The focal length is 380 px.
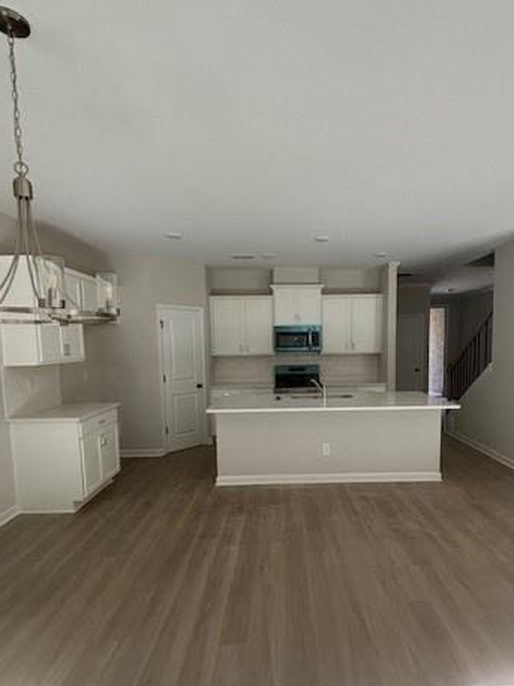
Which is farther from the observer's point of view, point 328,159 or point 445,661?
point 328,159

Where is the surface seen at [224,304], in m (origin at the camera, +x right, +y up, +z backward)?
(-0.48, 0.55, -6.12)

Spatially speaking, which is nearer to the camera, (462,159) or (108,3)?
(108,3)

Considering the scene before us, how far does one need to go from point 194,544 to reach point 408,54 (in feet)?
10.7

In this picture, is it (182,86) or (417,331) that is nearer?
(182,86)

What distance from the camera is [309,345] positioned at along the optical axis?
19.4ft

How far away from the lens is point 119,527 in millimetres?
3255

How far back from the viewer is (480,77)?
1.77 m

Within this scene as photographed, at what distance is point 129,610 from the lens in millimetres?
2146

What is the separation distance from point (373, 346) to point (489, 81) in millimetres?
4559

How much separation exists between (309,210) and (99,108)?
196 cm

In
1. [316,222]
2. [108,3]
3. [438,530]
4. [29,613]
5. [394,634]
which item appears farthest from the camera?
[316,222]

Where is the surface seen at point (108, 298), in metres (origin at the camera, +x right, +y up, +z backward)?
(-0.75, 0.21, -2.08)

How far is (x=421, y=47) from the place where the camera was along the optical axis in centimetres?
163

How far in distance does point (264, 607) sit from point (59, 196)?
135 inches

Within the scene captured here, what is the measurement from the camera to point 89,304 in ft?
14.7

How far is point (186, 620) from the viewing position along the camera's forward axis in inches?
79.5

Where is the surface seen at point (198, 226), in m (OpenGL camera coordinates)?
(-0.58, 1.17, -4.18)

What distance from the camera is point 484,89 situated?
1842 mm

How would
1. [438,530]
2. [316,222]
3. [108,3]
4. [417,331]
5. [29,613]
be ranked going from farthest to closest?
[417,331] → [316,222] → [438,530] → [29,613] → [108,3]

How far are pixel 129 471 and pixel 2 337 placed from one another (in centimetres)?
216

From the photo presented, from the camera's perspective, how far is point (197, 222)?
403cm

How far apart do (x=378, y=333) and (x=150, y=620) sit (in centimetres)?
507
